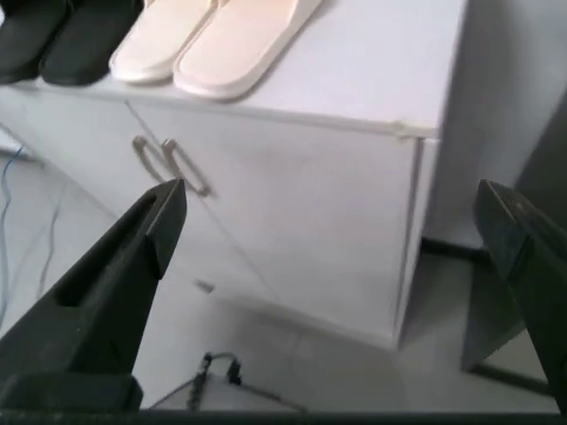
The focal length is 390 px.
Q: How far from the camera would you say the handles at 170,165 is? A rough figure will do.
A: 0.47 m
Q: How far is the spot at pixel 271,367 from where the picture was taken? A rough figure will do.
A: 1.00 m
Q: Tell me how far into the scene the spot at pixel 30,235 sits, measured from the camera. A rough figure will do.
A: 1.32 m
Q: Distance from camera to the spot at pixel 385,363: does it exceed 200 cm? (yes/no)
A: no
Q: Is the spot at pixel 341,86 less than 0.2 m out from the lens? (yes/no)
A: no
